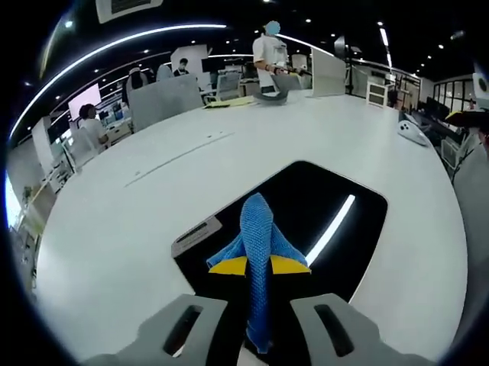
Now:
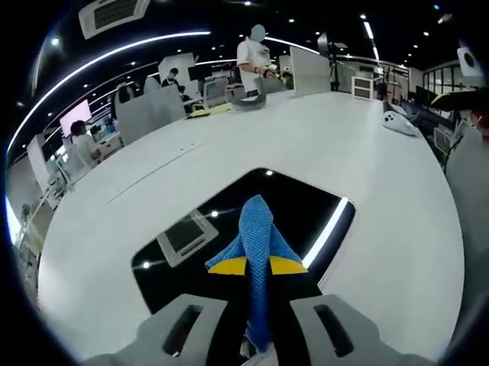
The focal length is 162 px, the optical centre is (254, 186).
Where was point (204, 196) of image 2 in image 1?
[243, 184]
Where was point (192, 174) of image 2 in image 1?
[225, 162]
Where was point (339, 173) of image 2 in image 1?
[366, 173]
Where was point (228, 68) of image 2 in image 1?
[239, 63]
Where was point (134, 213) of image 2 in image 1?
[160, 198]
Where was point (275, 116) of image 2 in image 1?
[297, 114]
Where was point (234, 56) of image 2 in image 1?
[248, 52]
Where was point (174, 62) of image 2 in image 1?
[187, 52]
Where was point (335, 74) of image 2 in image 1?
[349, 77]
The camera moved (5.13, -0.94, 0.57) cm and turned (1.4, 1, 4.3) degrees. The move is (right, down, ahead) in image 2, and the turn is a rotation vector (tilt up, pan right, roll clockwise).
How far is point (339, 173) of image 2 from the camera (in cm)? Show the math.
In image 1: (366, 173)
Lens distortion: too large to triangulate
Depth ≈ 21.9 cm
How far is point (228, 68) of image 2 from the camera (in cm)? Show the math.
In image 1: (239, 63)
Lens distortion: too large to triangulate
Depth ≈ 464.8 cm
